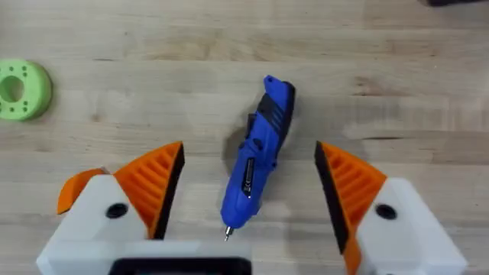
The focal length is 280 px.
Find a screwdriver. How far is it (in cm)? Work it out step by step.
Position in the image: (256, 156)
Edge pixels: (238, 154), (275, 167)
Apparent span = sqrt((275 - 238)^2 + (167 - 154)^2) = 39 px
Actual span: about 5.2 cm
Distance = focal length * actual span / apparent span = 280 * 5.2 / 39 = 37.3 cm
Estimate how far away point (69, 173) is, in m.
0.41
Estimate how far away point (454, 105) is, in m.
0.38
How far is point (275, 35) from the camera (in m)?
0.39
